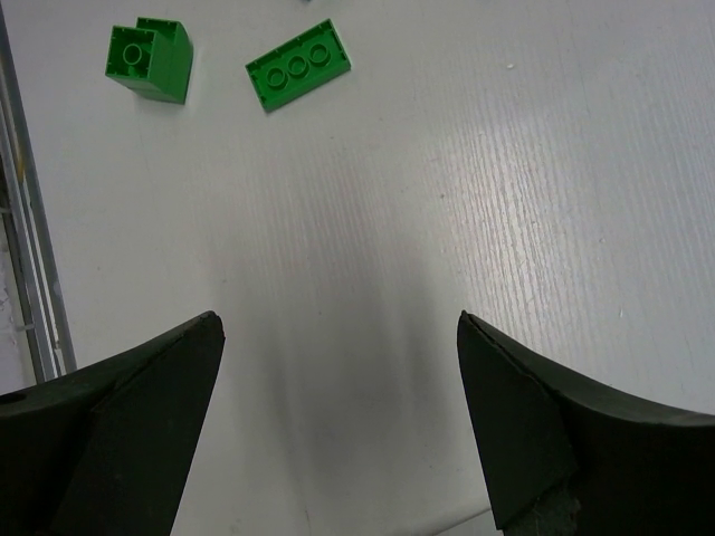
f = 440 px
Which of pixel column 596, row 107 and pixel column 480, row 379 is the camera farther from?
pixel column 596, row 107
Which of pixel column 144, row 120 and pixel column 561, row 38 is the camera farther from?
pixel column 144, row 120
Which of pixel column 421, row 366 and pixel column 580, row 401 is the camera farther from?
pixel column 421, row 366
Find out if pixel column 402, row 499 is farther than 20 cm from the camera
yes
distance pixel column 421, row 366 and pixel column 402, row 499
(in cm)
approximately 9.0 cm
